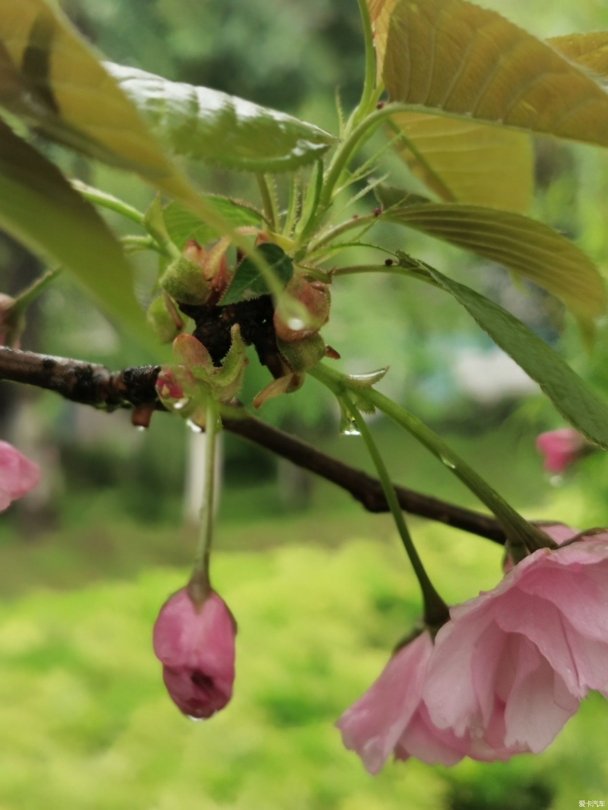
Measure the width of the thin green stem @ (445, 455) from the image. Measure in mm. Number only. 2
Which sits further from the lens, the small green leaflet @ (198, 228) or the pink flower bud @ (195, 653)? small green leaflet
The thin green stem @ (445, 455) to the small green leaflet @ (198, 228), how far? Measure in mm. Number only. 52
So how far away from us is the open pink flower @ (410, 718) in this picture? Measure in mm. Number only. 160
Judging by the image, how wide do you think the pink flower bud @ (195, 653) is? Measure in mm. Number only. 10
What size is the pink flower bud @ (195, 653) along its longest edge? Measure in mm. Number only. 16
I'd like the real length of the thin green stem @ (445, 455), please. Measure in mm. Number only. 41
how wide the small green leaflet @ (198, 228) is? Measure in mm. Number only. 7
